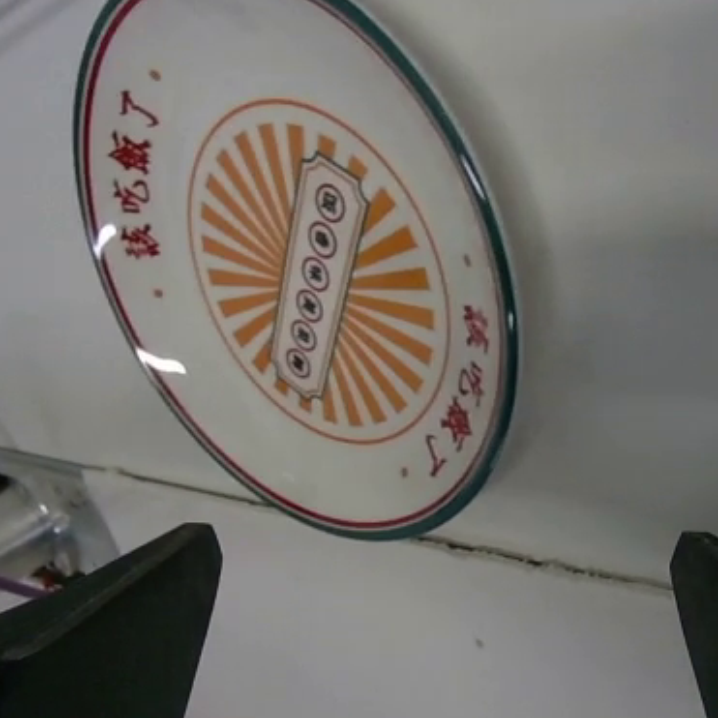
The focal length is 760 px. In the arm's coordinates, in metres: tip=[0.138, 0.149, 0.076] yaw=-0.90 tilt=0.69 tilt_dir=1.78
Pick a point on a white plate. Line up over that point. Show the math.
White plate: pixel (297, 242)
Where the gripper would land: (636, 367)
Offset right in the picture ≈ -0.123 m
Offset up in the picture ≈ 0.012 m
Picture right, in the arm's axes = (cos(yaw), sin(yaw)) = (cos(-0.90), sin(-0.90)) = (0.622, -0.783)
Picture up, in the arm's axes = (-sin(yaw), cos(yaw)) = (0.783, 0.622)
Move = offset right · picture right + offset up · picture up = -0.123 · (0.622, -0.783) + 0.012 · (0.783, 0.622) = (-0.067, 0.104) m
New position = tip + move = (0.138, 0.149) + (-0.067, 0.104) = (0.071, 0.253) m
Length of the move = √((-0.067)² + 0.104²) = 0.124 m
Lined up before the move (within 0.02 m)? 0.124 ≥ 0.02, so no
